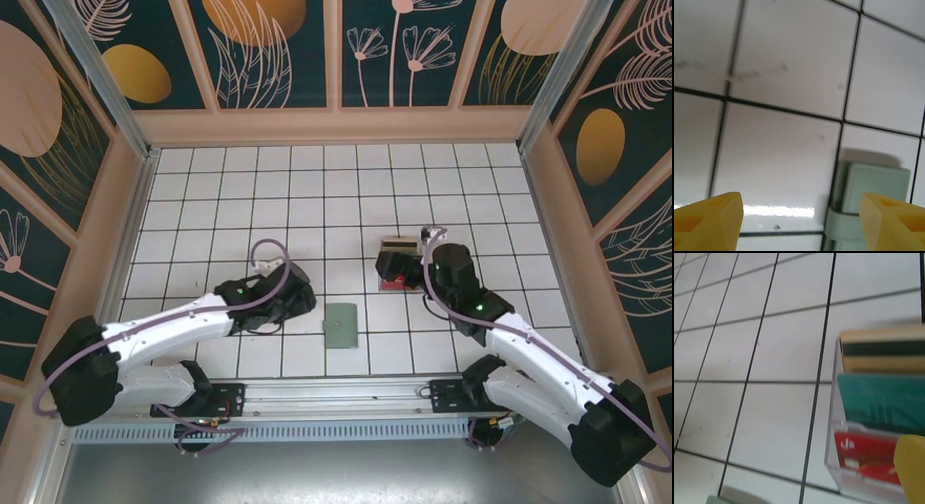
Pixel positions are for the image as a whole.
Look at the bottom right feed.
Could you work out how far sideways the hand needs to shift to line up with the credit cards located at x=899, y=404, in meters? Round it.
Right: 0.09 meters
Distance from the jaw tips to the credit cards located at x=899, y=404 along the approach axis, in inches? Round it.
Roughly 3 inches
